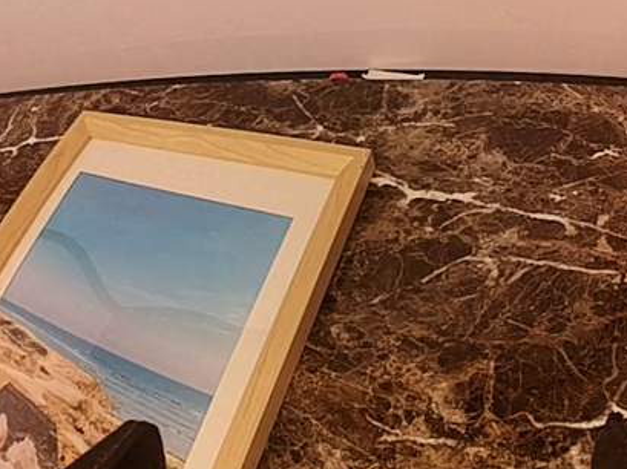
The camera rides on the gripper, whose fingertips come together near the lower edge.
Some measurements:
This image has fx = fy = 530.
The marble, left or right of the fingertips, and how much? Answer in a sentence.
The TCP must translate sideways to align with the marble, by 11.9 cm to the right.
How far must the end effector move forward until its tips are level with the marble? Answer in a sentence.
Along the gripper's pointing direction, the marble lies ahead of the fingertips by 24.2 cm.
